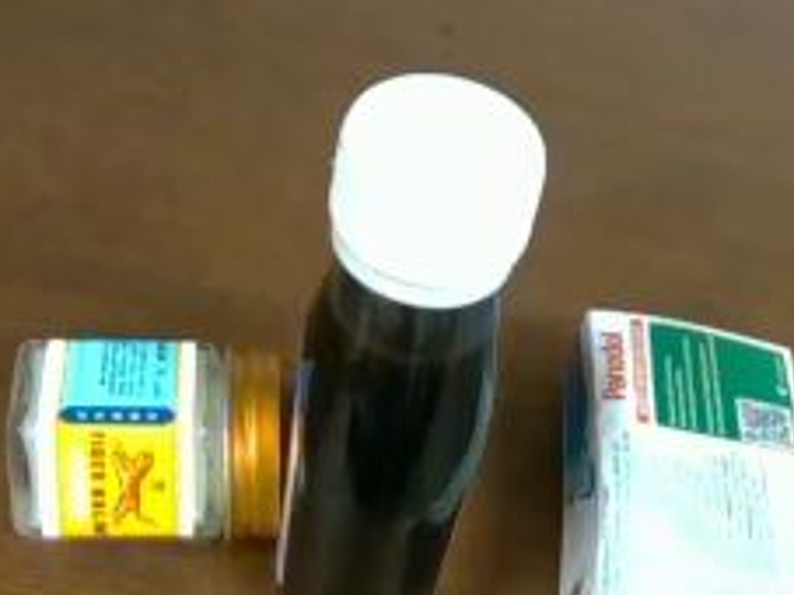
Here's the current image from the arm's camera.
more remote of the white cap and the small yellow-labelled jar	the small yellow-labelled jar
width across the white cap	3.0cm
